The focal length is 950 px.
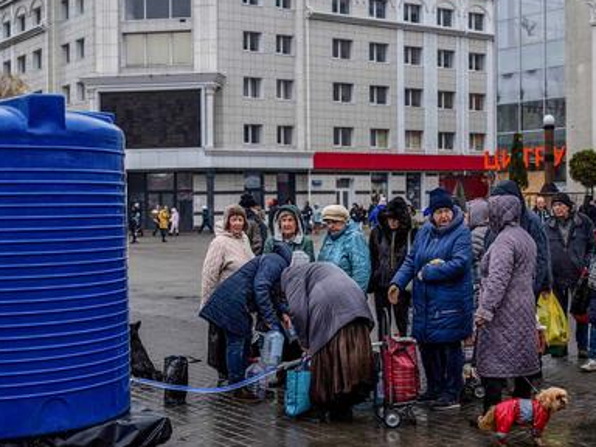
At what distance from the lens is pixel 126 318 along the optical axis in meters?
6.82

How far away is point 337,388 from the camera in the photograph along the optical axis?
25.2 ft

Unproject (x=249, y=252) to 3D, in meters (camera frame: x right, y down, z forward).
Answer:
(-0.50, 0.29, 9.59)

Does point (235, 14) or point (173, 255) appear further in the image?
point (235, 14)

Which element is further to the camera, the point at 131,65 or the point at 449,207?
the point at 131,65

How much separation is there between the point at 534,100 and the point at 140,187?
75.4 ft

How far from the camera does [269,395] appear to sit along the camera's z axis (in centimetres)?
909

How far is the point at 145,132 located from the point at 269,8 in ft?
34.3

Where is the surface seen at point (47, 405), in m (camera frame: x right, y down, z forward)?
(-1.66, 1.21, 6.19)

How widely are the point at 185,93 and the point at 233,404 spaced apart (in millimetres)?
45630

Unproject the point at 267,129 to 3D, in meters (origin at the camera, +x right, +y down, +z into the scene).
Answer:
(-1.78, -5.51, 55.73)

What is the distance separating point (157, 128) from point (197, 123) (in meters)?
2.32

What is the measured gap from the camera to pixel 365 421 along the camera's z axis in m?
8.00

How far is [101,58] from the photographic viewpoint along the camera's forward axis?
53.7m

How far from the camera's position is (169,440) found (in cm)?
745

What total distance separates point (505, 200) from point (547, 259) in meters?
1.89

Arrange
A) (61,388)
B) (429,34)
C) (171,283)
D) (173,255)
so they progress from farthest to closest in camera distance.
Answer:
(429,34) > (173,255) > (171,283) > (61,388)

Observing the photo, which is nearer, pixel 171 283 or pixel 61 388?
pixel 61 388

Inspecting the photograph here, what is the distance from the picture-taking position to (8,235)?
5.99m

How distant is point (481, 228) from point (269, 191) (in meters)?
45.9

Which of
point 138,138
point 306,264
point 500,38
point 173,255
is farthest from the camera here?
point 138,138

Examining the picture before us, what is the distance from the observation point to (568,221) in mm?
11287

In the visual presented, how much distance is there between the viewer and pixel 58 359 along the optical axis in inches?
245
